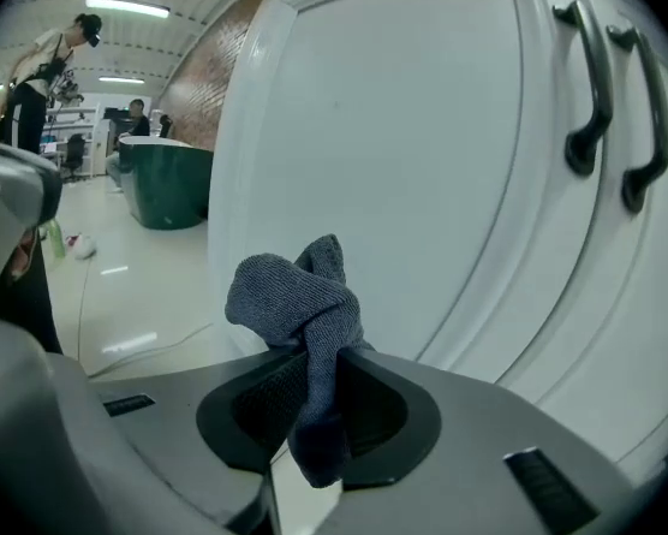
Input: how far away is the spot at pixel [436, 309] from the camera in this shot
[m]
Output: 0.100 m
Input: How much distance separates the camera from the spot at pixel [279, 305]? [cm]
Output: 9.1 cm
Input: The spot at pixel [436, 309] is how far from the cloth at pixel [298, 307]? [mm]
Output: 80 mm
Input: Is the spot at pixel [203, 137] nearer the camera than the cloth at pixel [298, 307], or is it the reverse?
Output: The cloth at pixel [298, 307]
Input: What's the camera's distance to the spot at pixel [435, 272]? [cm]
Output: 9.6 cm
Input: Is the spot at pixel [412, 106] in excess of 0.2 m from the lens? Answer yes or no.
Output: No
